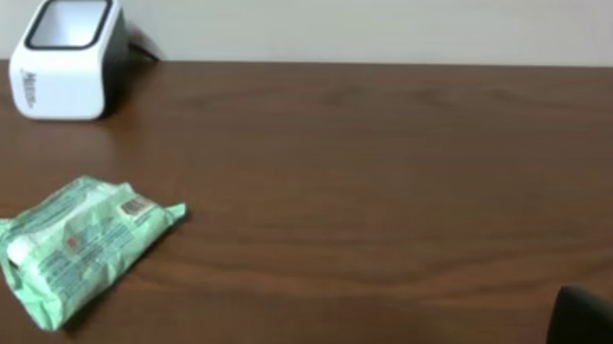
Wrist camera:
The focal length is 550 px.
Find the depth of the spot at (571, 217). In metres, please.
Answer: Approx. 0.387 meters.
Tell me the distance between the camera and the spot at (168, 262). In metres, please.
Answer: Approx. 0.340 meters.
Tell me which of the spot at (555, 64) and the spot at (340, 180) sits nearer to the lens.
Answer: The spot at (340, 180).
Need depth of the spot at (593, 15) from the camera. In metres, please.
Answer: Approx. 0.579 meters.
